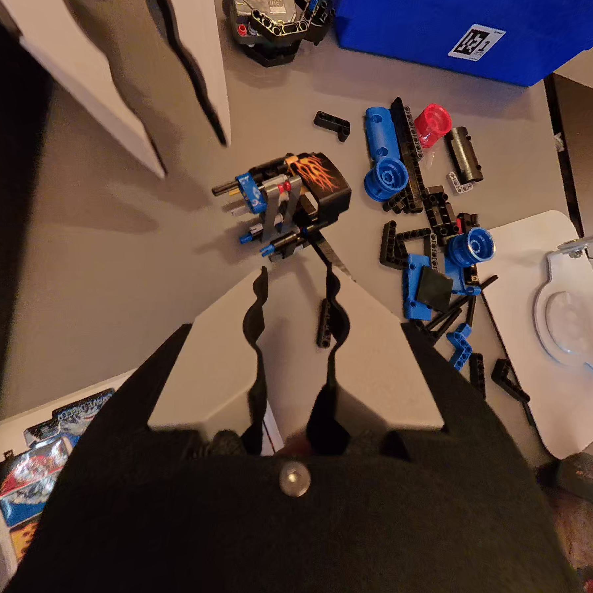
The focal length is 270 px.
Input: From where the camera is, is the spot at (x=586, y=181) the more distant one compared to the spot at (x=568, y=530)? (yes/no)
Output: Yes
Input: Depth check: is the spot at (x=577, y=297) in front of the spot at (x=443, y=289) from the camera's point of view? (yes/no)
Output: No
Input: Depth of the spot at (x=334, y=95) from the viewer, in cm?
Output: Around 24.0 cm
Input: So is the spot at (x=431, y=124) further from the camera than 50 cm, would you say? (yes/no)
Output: No
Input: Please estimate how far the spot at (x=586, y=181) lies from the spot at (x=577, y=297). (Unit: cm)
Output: Around 17.4 cm
